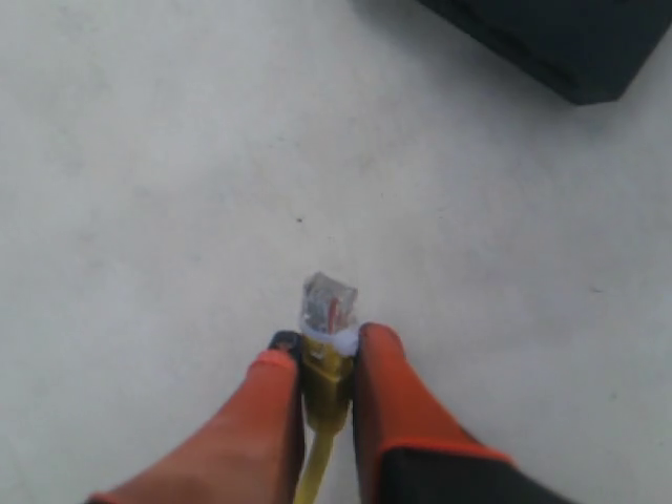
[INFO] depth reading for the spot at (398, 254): 15 centimetres
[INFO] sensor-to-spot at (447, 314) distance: 15 centimetres
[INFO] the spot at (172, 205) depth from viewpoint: 15 centimetres
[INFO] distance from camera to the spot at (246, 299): 16 centimetres
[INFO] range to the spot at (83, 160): 15 centimetres
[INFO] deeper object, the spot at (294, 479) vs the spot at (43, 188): The spot at (43, 188)
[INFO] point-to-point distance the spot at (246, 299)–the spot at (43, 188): 7 centimetres
